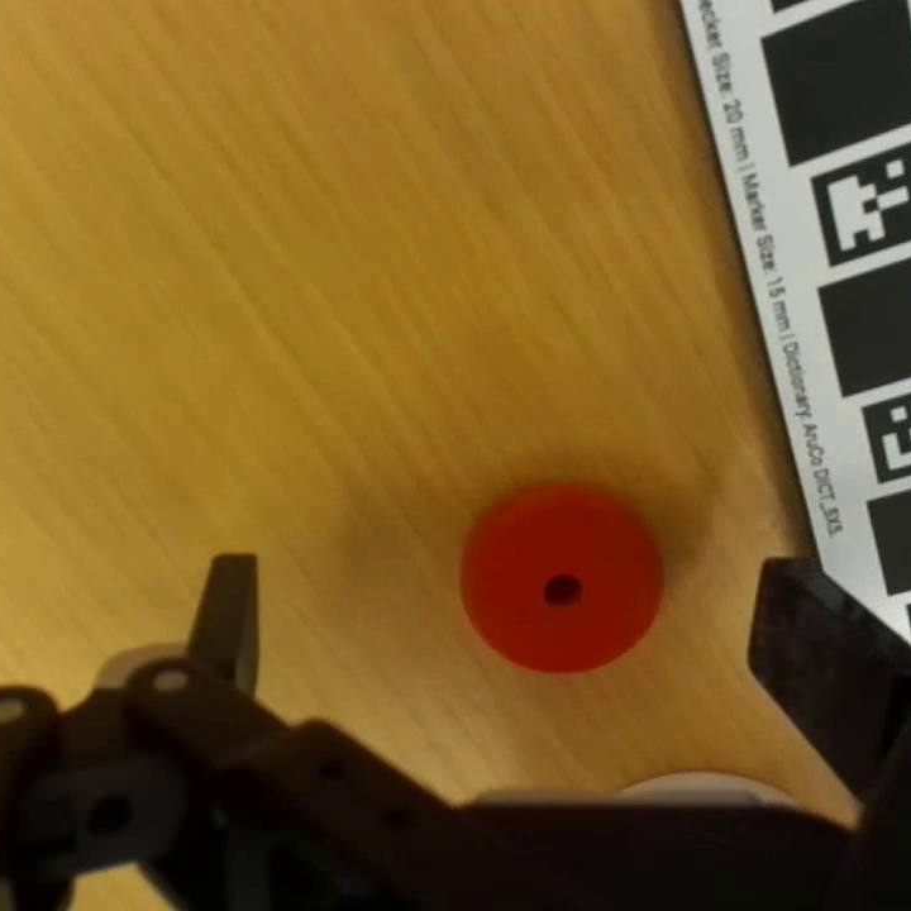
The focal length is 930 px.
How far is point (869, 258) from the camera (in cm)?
14.9
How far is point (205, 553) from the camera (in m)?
0.185
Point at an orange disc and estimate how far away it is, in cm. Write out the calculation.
Position in the image: (562, 545)
Edge pixels: (461, 578), (663, 578)
Span in pixels = 663 - 461 = 202 px
Physical span ≈ 3.7 cm
Depth = focal length * physical span / span in pixels = 930 * 3.7 / 202 = 17.0 cm
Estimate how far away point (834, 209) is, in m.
0.147
